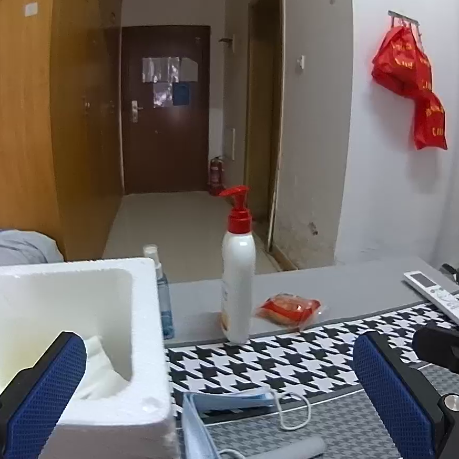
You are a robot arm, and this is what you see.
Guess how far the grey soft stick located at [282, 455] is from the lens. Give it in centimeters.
24.2 centimeters.
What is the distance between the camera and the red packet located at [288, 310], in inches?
17.5 inches.
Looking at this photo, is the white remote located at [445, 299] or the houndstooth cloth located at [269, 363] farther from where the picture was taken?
The white remote.
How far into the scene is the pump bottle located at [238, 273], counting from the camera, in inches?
14.6 inches.
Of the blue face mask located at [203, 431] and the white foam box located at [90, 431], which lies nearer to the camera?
The white foam box.
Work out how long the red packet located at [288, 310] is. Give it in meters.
0.081 meters.
